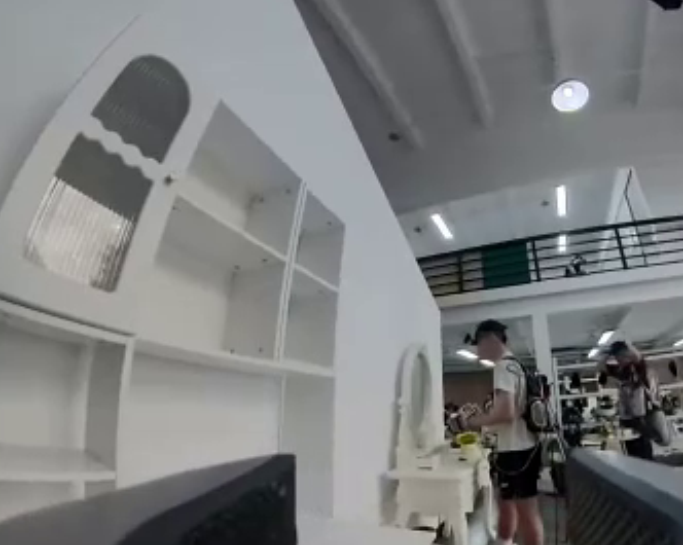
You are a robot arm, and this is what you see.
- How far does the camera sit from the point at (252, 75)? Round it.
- Approx. 1.3 m.
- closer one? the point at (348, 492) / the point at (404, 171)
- The point at (348, 492).
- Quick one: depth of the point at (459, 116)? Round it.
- Approx. 5.3 m.
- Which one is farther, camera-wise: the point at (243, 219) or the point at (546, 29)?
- The point at (546, 29).
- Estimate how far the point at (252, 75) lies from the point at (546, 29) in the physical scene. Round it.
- Approx. 4.9 m.
